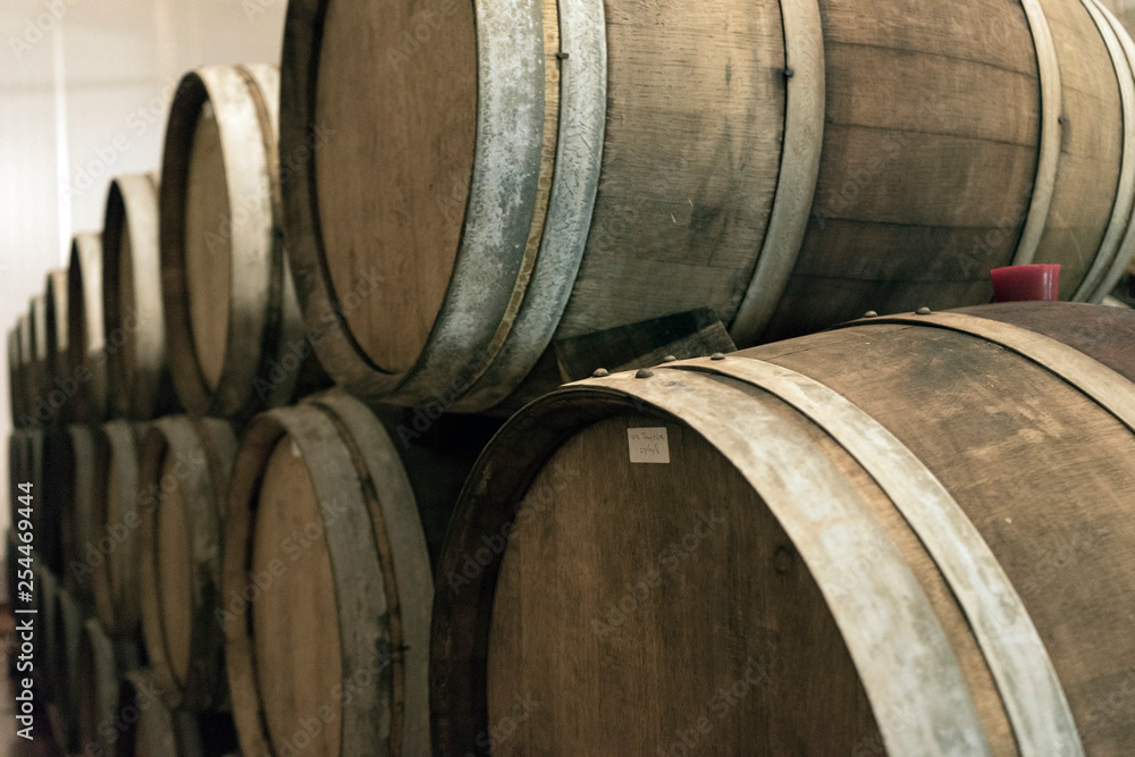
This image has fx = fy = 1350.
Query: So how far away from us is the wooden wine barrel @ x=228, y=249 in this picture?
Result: 2.17 m
